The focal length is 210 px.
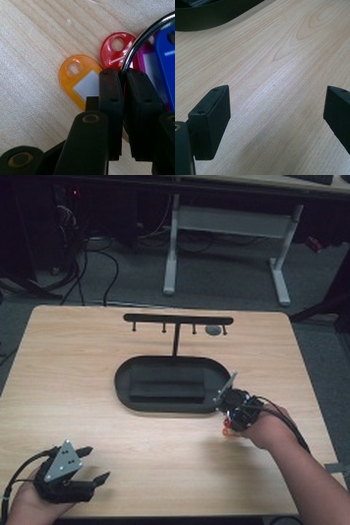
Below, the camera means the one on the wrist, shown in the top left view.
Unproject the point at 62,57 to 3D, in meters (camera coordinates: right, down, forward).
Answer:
(-0.013, -0.015, 0.111)

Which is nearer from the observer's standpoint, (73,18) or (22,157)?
(22,157)

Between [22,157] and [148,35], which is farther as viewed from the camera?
[148,35]

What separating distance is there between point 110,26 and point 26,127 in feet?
0.229

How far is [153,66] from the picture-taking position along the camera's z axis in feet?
0.308

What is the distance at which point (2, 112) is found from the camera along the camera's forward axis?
116 millimetres

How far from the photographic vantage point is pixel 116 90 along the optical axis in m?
0.080

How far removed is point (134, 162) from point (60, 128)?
0.049 m

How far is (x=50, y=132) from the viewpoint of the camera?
0.120 meters

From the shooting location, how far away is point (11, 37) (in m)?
0.107

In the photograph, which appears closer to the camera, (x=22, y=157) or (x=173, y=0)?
(x=22, y=157)

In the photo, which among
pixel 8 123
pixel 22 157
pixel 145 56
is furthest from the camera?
pixel 8 123

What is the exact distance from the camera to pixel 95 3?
10.5 centimetres

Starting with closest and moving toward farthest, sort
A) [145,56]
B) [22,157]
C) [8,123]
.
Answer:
[22,157] → [145,56] → [8,123]

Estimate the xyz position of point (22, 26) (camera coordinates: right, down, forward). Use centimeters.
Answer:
(-3.2, -3.0, 10.6)

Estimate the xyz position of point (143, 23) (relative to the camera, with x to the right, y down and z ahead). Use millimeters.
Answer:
(30, -33, 109)

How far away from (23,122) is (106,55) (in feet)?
0.186

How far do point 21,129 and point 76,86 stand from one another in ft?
0.126

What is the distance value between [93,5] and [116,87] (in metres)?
0.047

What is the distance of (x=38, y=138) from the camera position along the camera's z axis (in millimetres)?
121

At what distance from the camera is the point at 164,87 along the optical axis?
0.346ft

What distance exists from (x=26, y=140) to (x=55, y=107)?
0.080 feet

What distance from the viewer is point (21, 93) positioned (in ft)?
0.374
